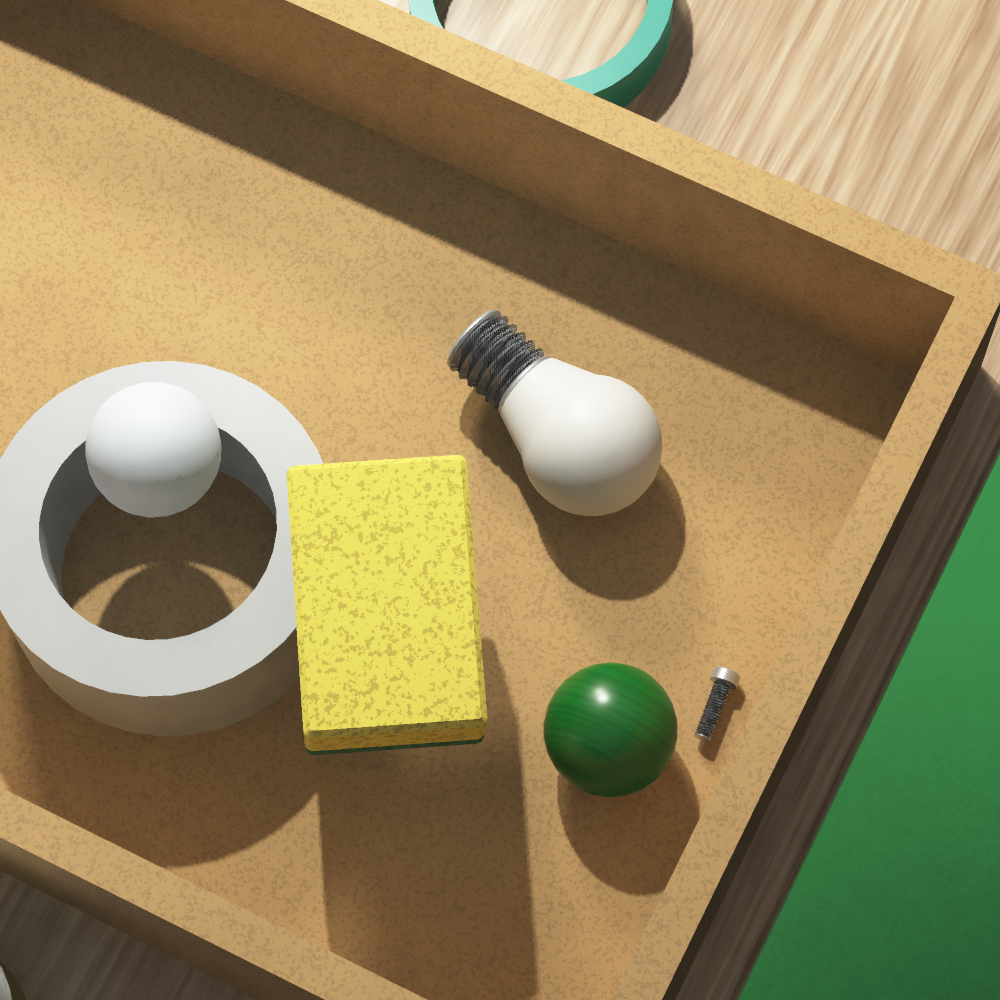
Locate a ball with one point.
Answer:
[153, 449]

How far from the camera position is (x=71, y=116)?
1101mm

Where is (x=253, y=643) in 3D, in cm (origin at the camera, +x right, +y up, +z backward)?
(-7.7, -4.5, -98.6)

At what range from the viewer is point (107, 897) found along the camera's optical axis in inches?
37.41

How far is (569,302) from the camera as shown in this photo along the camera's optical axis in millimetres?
1074

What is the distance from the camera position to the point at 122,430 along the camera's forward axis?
3.200ft

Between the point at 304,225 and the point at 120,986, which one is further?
the point at 304,225

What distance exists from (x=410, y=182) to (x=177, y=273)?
87 millimetres

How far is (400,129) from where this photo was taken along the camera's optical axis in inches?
42.72

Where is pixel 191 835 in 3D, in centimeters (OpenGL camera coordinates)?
(-10.0, -10.8, -101.5)

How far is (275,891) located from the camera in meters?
1.009

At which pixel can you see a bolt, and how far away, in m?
(716, 701), 1.020 m

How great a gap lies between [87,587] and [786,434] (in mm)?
239

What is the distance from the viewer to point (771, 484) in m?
1.051

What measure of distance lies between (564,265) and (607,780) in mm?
192

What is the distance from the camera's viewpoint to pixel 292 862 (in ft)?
3.320

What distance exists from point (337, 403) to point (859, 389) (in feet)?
0.579
